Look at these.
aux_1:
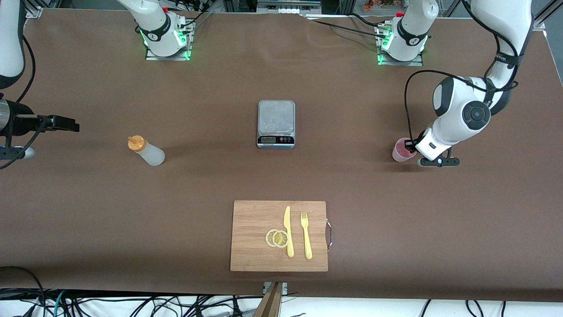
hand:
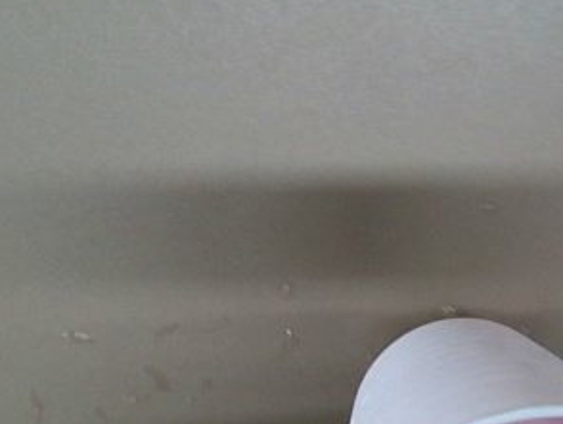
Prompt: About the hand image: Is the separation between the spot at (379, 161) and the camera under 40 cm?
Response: yes

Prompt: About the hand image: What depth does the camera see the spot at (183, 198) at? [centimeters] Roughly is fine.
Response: approx. 22 cm

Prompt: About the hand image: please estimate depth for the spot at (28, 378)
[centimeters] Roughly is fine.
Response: approx. 24 cm

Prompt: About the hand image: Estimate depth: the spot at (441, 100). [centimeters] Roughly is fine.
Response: approx. 21 cm

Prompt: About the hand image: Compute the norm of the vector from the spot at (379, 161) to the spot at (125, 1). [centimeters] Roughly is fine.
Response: approx. 8 cm

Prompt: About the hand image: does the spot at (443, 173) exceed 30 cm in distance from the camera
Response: no

